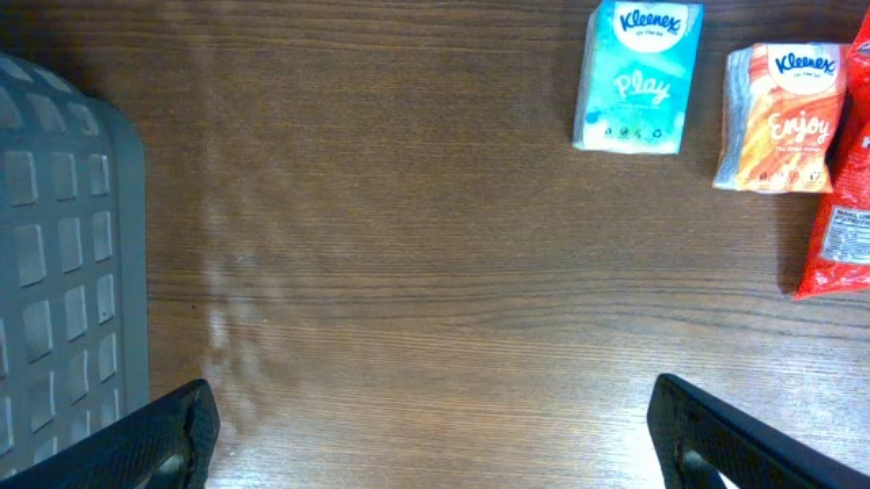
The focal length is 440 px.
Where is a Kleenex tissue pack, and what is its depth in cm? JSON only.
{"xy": [642, 33], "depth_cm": 22.6}
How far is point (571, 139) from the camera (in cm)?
26.5
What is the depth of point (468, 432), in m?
0.306
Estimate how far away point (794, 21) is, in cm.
24.4
